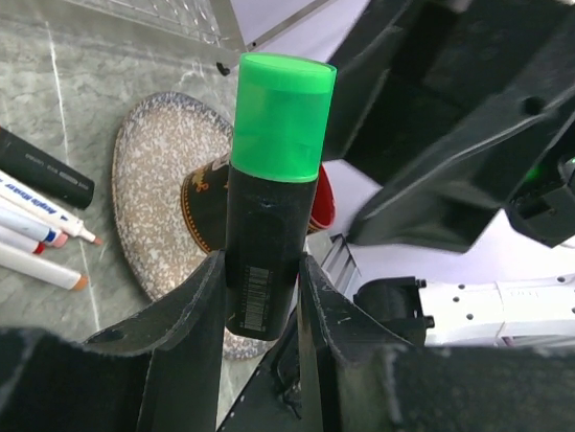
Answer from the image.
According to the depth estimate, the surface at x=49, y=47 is thirty-two centimetres from the camera.
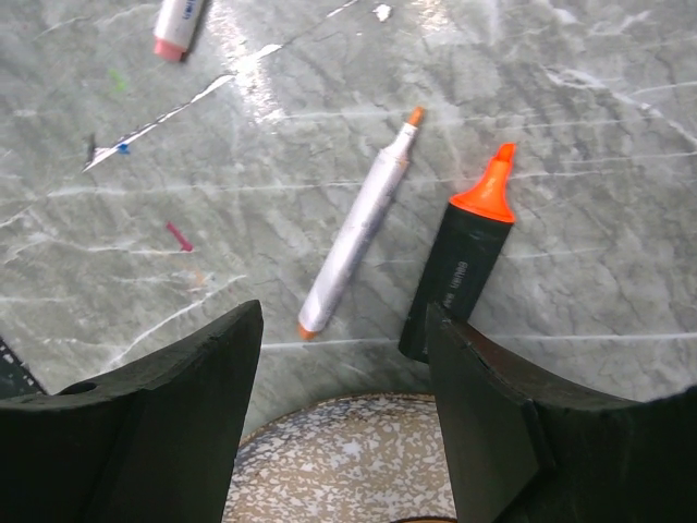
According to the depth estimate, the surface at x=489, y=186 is sixteen centimetres from the camera.
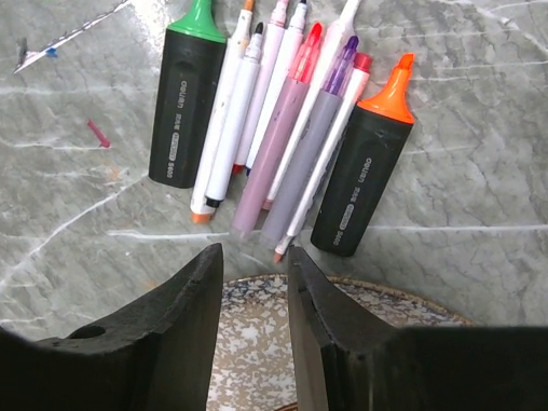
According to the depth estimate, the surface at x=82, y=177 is twenty-three centimetres from the camera.
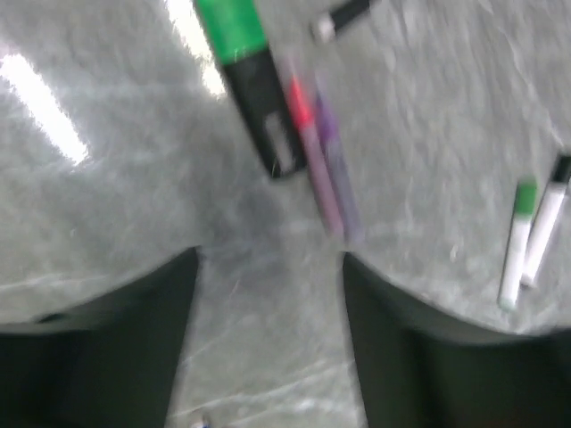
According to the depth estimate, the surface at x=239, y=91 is eighteen centimetres from the camera.
